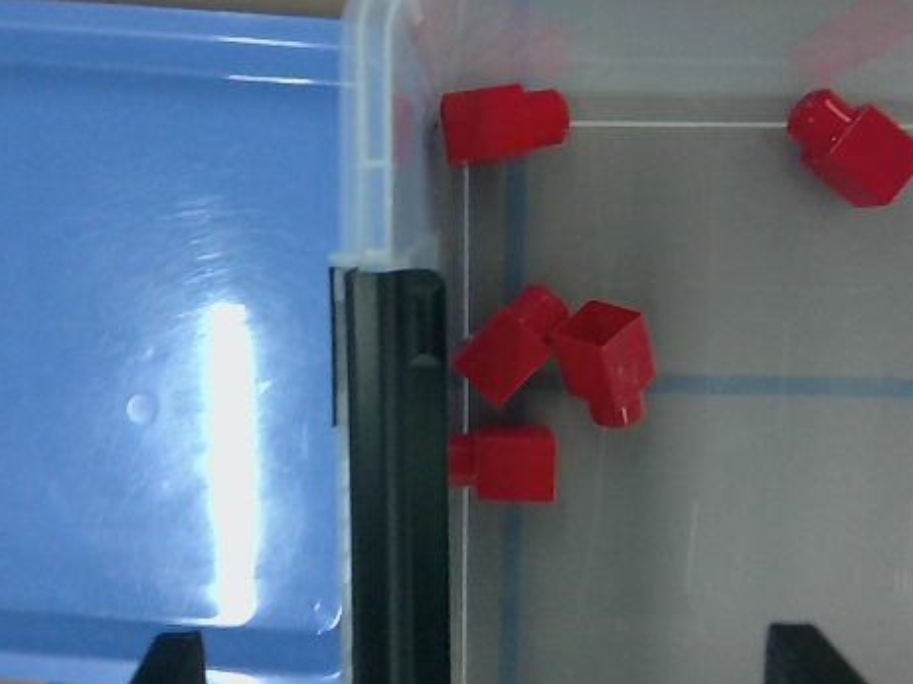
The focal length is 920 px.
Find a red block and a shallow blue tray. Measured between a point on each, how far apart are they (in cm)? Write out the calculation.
Red block: pixel (858, 151), depth ≈ 41.8 cm
Shallow blue tray: pixel (93, 234), depth ≈ 46.3 cm
Difference across the image ≈ 36.6 cm
Depth difference = 46.3 - 41.8 = 4.5 cm
Straight-line distance = sqrt(difference across the image^2 + depth difference^2) = sqrt(36.6^2 + 4.5^2) = 36.9 cm
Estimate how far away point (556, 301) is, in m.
0.432
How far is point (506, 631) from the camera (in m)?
0.473
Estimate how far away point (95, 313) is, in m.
0.466
